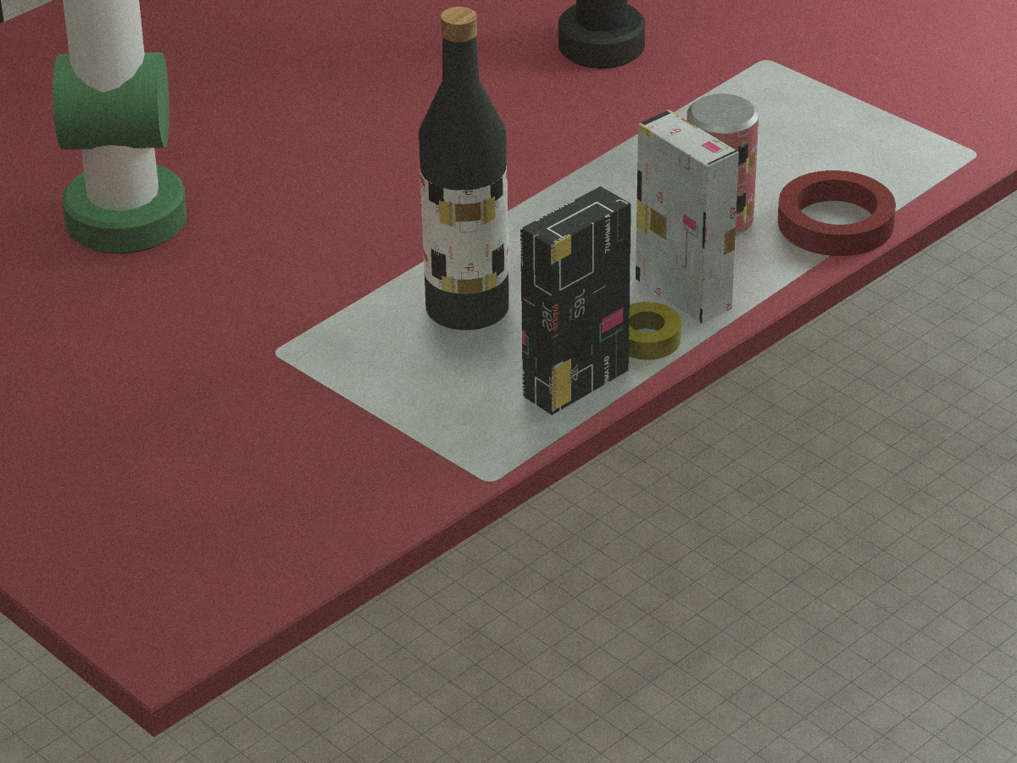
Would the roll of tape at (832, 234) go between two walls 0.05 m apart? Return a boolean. False
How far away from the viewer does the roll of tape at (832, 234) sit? About 2.5 m.
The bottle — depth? About 2.3 m.
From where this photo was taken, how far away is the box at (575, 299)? About 2.3 m.
